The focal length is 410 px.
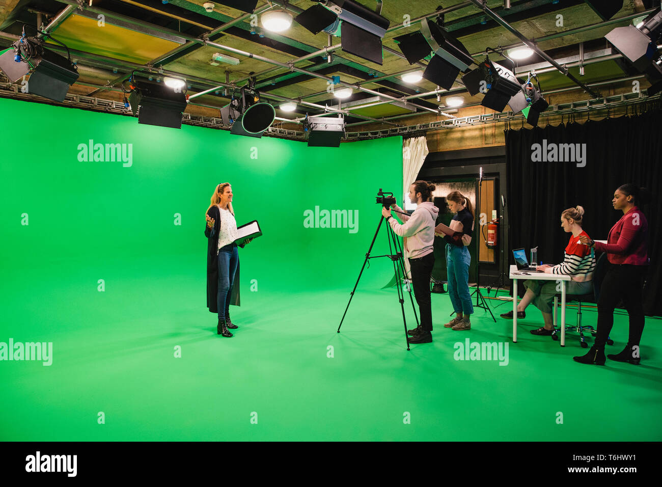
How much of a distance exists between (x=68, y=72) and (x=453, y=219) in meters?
4.19

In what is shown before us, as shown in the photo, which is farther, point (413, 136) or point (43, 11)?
point (413, 136)

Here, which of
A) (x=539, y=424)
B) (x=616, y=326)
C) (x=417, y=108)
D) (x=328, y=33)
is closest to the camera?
(x=539, y=424)

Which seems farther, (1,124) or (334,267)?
(334,267)

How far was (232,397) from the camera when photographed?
9.80ft

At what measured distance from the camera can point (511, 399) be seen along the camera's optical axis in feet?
9.57

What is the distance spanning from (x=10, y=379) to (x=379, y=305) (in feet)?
14.0

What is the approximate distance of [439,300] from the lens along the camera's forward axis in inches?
255

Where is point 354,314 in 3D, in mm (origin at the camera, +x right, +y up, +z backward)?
(308, -944, -5492)

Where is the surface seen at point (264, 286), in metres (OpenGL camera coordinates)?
(-1.18, -0.75, -7.27)

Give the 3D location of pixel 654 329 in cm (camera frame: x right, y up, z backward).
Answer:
(376, -100, -480)

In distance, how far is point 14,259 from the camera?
5336mm

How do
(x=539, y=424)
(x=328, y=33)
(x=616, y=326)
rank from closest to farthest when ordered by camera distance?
1. (x=539, y=424)
2. (x=328, y=33)
3. (x=616, y=326)

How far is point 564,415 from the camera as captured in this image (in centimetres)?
267

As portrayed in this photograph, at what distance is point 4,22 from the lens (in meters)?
3.89

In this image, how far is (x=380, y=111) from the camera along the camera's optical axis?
7500mm

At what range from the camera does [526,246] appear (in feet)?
21.8

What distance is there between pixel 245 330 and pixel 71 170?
3.48 m

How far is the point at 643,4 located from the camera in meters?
3.71

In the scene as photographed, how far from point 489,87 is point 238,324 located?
3.80 metres

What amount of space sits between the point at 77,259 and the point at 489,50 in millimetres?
5830

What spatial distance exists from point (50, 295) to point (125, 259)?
108 cm

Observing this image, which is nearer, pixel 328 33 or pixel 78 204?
pixel 328 33
